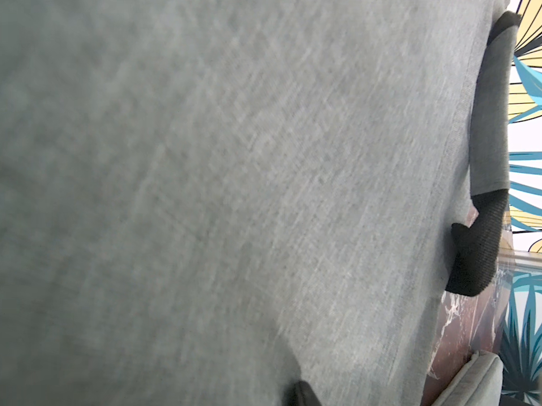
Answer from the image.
In this image, the depth of pixel <339, 310> is roughly 0.103 m.
The picture puts pixel <438, 82> at a depth of 0.154 m.
Of pixel <382, 271> and pixel <475, 119>, the one in front from the camera's view is pixel <382, 271>.
Of pixel <262, 50> and pixel <376, 171>, the camera is closer to pixel <262, 50>.
The distance from pixel <382, 271> to pixel <376, 171> is 0.040 m.
From the look of it, pixel <217, 94> is 0.059 m from the camera.
